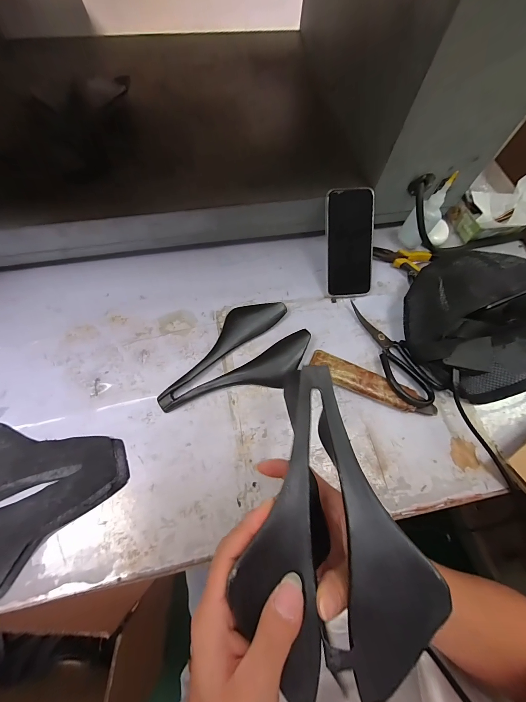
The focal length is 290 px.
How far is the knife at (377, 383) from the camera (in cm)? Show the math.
Edge pixels: (310, 360), (436, 414)
True size across the view: about 20.0 cm
Apparent size = sqrt((436 - 310)^2 + (414 - 360)^2) = 137 px
Distance = focal length * true size / apparent size = 290 * 20.0 / 137 = 42.3 cm
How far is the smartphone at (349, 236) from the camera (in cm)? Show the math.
Edge pixels: (349, 188), (349, 297)
True size across the view: about 17.6 cm
Apparent size = 297 - 188 = 109 px
Distance = focal length * true size / apparent size = 290 * 17.6 / 109 = 46.8 cm
